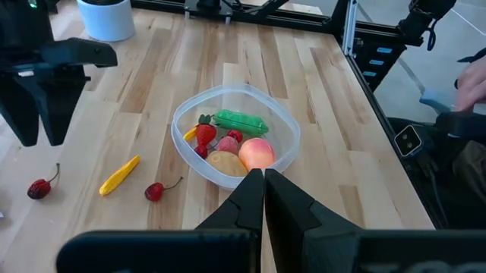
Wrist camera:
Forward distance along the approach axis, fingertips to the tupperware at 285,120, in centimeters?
around 31.1 cm

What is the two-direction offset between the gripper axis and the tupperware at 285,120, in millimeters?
right by 58 mm, then down by 60 mm

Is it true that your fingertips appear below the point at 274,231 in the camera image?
no

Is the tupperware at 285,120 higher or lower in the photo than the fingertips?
higher

